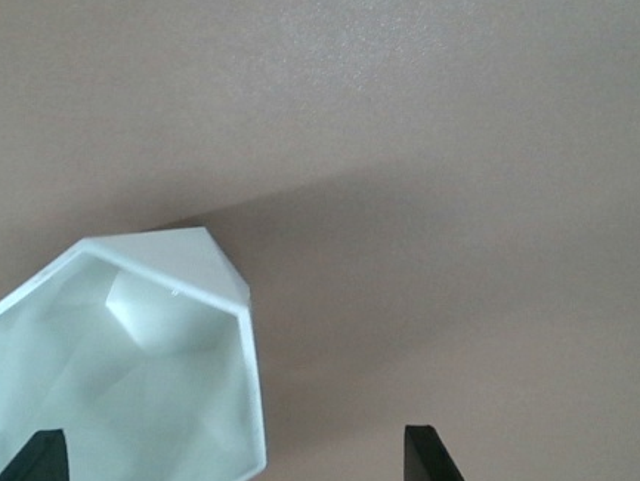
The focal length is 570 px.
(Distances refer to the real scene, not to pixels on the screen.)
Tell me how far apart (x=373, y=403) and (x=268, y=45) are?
0.520 ft

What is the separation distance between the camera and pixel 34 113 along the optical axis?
8.67 inches

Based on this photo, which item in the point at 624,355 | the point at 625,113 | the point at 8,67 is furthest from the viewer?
the point at 624,355

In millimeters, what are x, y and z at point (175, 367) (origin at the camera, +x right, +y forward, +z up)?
(-60, 232, -52)

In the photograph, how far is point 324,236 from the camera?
23.9 centimetres

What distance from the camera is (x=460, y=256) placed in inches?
9.70

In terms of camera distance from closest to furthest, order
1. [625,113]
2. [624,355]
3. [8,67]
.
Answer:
[8,67]
[625,113]
[624,355]

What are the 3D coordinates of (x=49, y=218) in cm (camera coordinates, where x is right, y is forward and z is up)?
(-11.2, 22.8, 0.9)

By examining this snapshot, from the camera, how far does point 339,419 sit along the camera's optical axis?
25.7 centimetres

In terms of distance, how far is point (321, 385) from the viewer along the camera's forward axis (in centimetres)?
25.3

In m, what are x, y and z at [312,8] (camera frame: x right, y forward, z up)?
(-0.003, 0.221, 0.090)

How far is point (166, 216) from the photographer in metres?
0.23

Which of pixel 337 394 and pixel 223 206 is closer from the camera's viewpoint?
pixel 223 206

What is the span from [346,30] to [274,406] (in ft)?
0.53

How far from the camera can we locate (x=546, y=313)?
255 millimetres

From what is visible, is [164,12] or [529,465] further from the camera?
[529,465]

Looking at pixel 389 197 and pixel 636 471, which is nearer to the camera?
pixel 389 197

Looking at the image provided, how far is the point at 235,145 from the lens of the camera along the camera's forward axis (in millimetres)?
229

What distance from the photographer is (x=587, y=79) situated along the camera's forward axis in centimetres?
23.5

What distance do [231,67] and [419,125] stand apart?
3.09 inches

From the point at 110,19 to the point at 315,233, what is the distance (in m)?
0.12

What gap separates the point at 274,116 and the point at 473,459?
0.580 feet

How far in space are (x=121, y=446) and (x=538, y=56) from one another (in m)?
0.21
